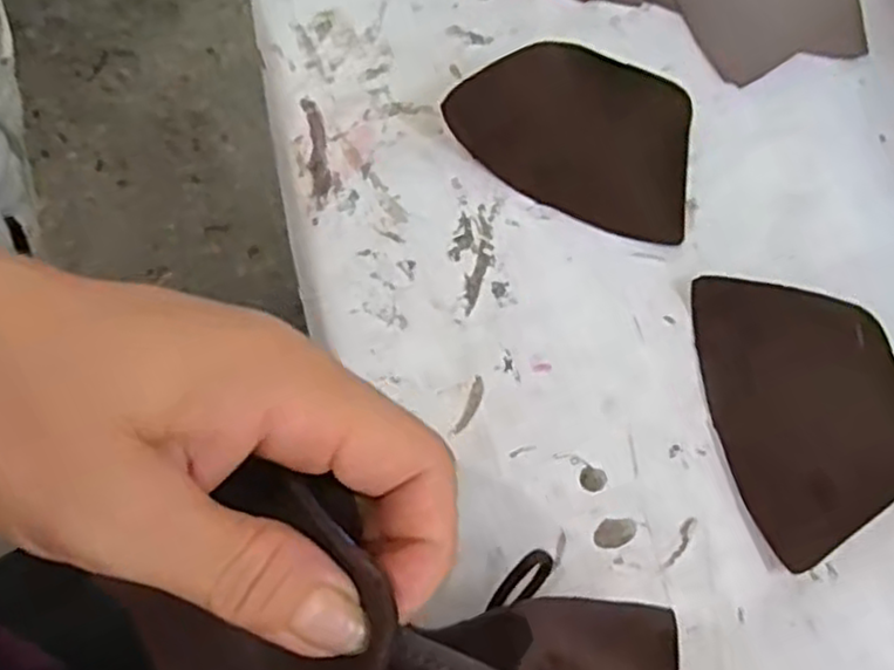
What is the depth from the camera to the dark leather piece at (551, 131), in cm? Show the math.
Edge pixels: (441, 103), (686, 200)
Physical span across the line of sight ≈ 10.8 cm
Span in the image = √((686 - 441)² + (200 - 103)²) = 264 px
Focal length ≈ 810 px
Depth = focal length · physical span / span in the image = 810 · 10.8 / 264 = 33.1 cm
